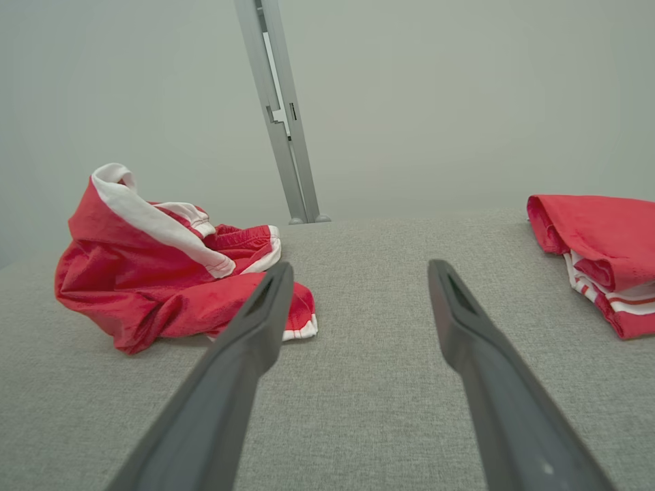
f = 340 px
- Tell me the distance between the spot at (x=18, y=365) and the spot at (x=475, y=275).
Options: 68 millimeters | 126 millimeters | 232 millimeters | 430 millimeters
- 430 millimeters
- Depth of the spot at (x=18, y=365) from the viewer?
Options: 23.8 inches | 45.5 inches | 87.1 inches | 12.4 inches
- 12.4 inches
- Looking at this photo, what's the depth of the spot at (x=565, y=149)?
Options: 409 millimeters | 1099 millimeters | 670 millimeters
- 670 millimeters
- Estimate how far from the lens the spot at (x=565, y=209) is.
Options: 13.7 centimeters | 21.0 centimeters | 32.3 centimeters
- 32.3 centimeters
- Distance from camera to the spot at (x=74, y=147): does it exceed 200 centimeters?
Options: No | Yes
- No
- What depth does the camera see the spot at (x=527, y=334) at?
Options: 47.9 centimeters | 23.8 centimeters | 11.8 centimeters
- 23.8 centimeters
